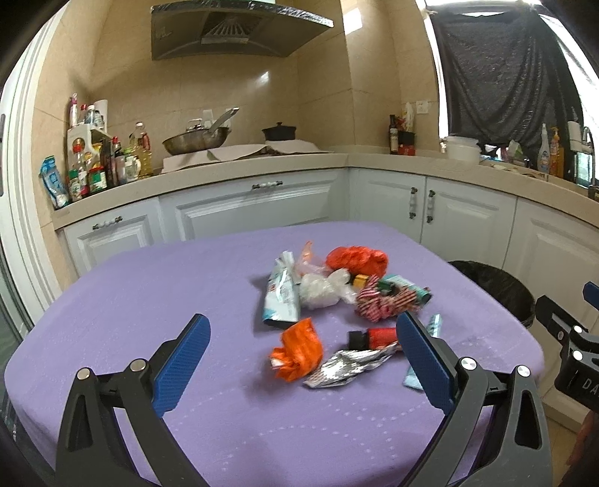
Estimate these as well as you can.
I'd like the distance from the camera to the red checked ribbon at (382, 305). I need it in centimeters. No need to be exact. 23 cm
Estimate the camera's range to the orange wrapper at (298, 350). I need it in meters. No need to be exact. 0.17 m
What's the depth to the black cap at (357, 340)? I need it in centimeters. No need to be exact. 19 cm
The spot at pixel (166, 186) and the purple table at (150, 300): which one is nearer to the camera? the purple table at (150, 300)
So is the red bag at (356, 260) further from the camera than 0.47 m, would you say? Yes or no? no
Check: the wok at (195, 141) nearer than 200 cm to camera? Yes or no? yes
